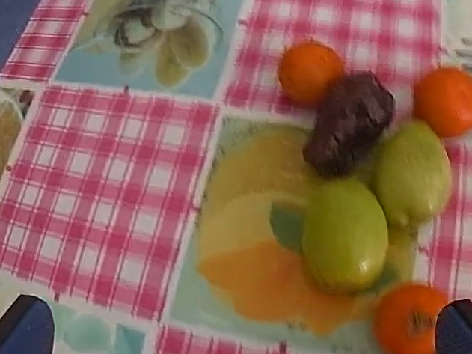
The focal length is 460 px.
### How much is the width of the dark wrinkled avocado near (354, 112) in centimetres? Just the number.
3.3

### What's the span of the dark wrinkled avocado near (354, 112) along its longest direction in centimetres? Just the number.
5.3

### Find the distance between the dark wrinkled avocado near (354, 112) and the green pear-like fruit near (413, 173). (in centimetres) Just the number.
4.1

